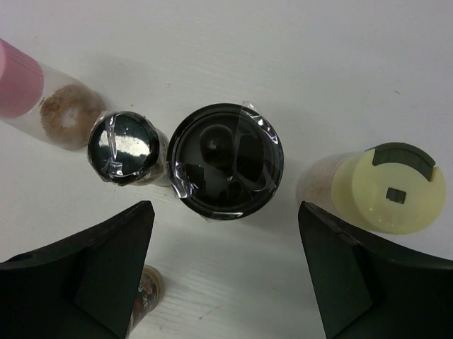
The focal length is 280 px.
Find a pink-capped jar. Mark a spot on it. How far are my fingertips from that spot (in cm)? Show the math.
Where the fingertips would meet: pixel (224, 207), depth ≈ 14.9 cm
Pink-capped jar: pixel (44, 102), depth ≈ 19.6 cm
Forward = object depth − fingertip depth = 19.6 − 14.9 = 4.7 cm
Right of the fingertips ≈ -12.7 cm
Down from the fingertips ≈ -6.8 cm
Total distance = √(forward² + right² + down²) = √(4.7² + (-12.7)² + (-6.8)²) = 15.2 cm
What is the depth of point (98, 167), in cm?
15.2
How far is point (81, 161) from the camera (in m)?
0.260
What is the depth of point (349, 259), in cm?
8.6
